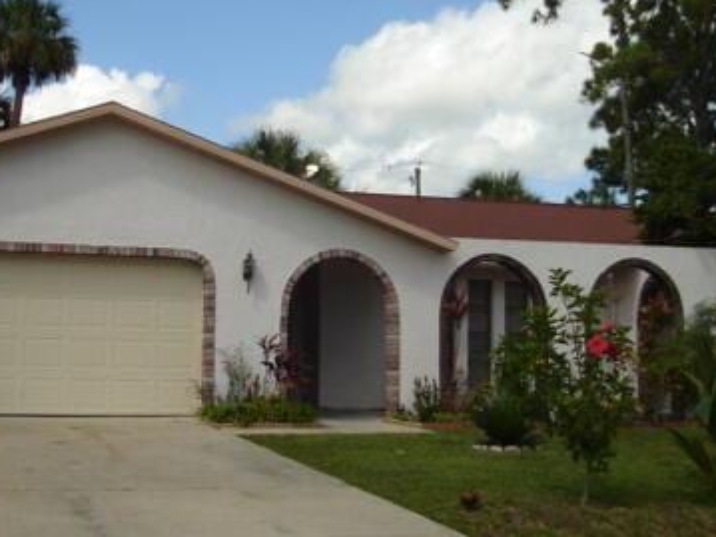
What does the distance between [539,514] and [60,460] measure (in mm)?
5267

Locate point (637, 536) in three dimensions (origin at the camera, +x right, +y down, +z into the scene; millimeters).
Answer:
(2391, 2286, 10799)

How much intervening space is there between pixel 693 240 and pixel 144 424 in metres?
10.4

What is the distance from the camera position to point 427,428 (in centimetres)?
1795

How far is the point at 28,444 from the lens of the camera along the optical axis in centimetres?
1430

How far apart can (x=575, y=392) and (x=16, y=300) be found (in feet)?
29.3

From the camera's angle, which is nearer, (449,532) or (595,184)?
(449,532)

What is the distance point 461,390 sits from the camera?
20427 mm

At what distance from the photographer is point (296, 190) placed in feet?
60.4

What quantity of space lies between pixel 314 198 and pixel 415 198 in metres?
6.76

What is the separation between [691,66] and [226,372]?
25797 mm

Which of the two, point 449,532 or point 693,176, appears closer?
point 449,532

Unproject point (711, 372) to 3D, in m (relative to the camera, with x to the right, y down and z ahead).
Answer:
(4.40, 1.28, 15.62)

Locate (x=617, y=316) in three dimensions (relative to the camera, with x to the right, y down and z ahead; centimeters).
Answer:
(496, 90, 2378)

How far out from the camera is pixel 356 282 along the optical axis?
72.6 feet

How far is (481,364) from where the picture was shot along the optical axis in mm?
22886

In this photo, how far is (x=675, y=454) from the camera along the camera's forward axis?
51.1ft

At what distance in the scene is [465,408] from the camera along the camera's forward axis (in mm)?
18880

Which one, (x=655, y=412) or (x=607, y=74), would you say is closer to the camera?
(x=655, y=412)

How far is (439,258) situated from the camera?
759 inches

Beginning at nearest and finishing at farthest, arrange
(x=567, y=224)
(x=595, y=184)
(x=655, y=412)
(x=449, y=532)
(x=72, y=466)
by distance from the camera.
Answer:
(x=449, y=532) < (x=72, y=466) < (x=655, y=412) < (x=567, y=224) < (x=595, y=184)

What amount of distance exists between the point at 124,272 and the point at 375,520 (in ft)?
25.7

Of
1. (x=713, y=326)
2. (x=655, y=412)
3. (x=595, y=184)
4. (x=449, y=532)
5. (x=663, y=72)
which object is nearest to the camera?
(x=449, y=532)
